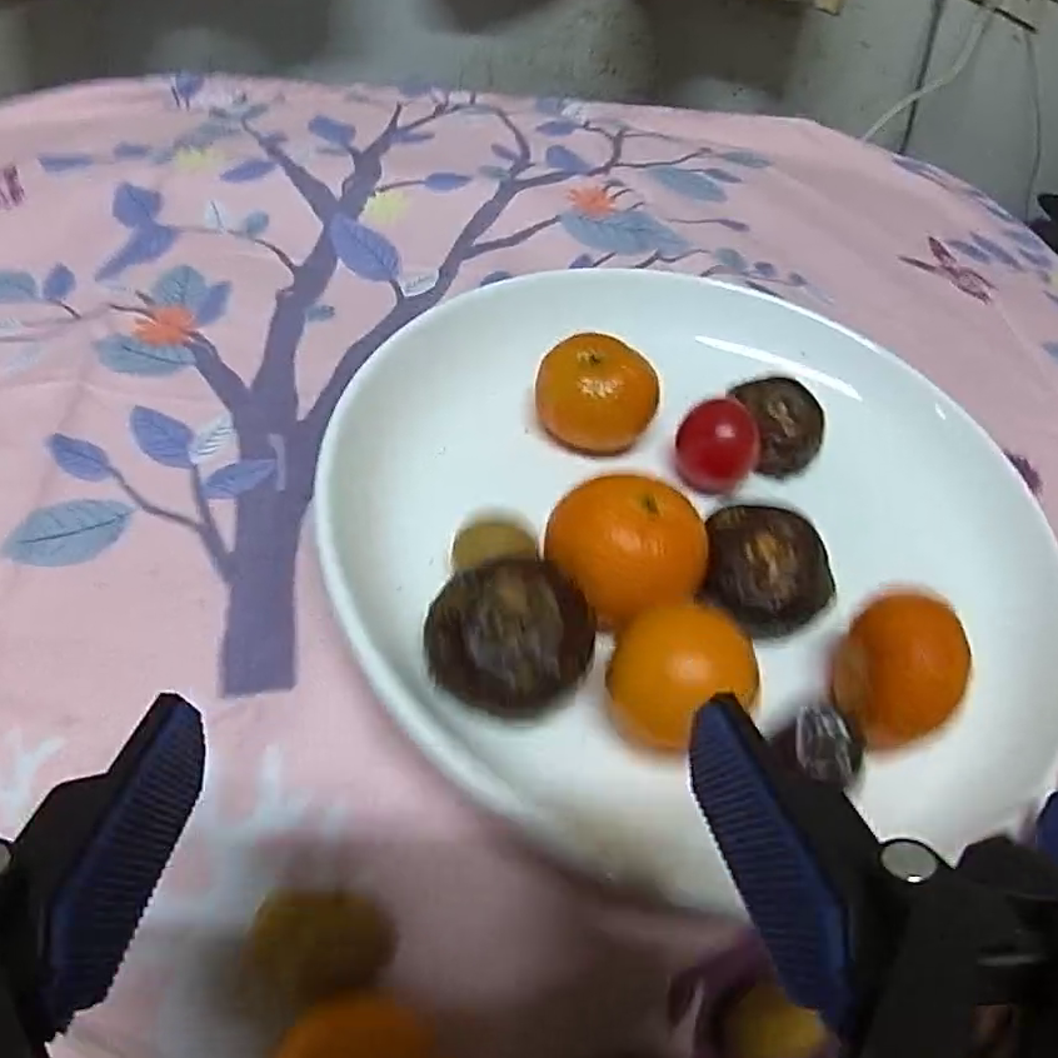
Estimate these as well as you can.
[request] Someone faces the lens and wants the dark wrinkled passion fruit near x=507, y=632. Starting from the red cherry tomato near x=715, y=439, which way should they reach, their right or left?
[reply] right
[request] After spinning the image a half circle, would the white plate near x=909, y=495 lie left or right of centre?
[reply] left
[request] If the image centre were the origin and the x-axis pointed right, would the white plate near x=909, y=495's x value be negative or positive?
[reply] positive
